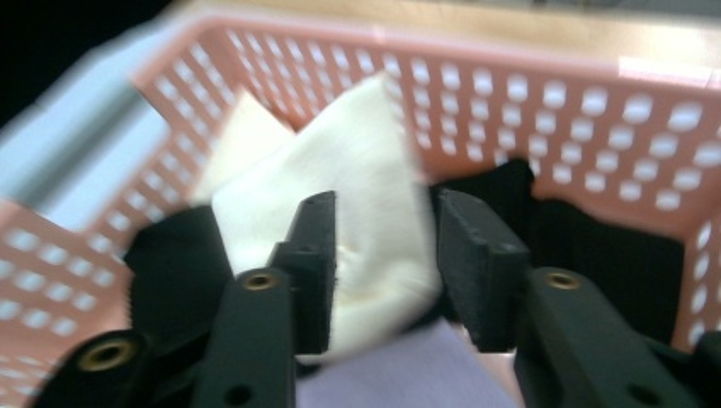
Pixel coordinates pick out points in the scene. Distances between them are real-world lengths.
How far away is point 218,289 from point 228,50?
14.7 cm

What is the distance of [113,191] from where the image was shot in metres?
0.201

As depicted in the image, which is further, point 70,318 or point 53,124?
point 53,124

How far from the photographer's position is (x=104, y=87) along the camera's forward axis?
35.5cm

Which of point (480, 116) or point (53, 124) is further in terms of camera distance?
point (53, 124)

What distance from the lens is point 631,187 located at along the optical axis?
6.60 inches

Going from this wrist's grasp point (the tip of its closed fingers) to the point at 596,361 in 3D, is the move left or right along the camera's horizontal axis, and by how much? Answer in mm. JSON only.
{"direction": "right", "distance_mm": 24}

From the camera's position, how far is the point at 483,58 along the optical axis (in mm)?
155

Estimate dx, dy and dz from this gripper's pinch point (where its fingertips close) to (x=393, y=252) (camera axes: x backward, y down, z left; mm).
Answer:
(-46, 12, -6)

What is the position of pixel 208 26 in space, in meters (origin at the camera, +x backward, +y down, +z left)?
(-0.218, -0.106, 0.089)

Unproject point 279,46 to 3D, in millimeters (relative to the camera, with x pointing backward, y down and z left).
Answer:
(-207, -89, 45)

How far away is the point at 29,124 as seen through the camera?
349 millimetres

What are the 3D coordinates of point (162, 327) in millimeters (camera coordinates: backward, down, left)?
(-189, 63, 101)

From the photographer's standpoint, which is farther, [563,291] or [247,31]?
[247,31]

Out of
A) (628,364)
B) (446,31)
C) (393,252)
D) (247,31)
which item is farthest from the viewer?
(446,31)

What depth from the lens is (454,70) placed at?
0.166m

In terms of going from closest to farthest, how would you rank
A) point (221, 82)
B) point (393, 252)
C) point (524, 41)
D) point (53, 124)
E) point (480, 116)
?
point (393, 252) → point (480, 116) → point (221, 82) → point (524, 41) → point (53, 124)

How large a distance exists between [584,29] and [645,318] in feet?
0.714

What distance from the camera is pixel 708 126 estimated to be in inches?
5.27

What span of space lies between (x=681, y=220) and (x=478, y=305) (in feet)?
0.472

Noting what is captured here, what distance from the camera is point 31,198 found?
173 millimetres

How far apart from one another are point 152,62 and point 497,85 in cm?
18.4

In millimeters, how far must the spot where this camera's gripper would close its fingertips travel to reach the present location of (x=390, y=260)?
50

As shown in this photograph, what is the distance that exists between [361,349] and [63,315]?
16.1 cm

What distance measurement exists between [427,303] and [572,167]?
0.096 m

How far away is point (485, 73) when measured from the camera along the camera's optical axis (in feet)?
0.524

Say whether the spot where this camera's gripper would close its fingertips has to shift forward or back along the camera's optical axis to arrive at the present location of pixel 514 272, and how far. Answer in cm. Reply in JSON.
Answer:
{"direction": "back", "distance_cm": 3.9}
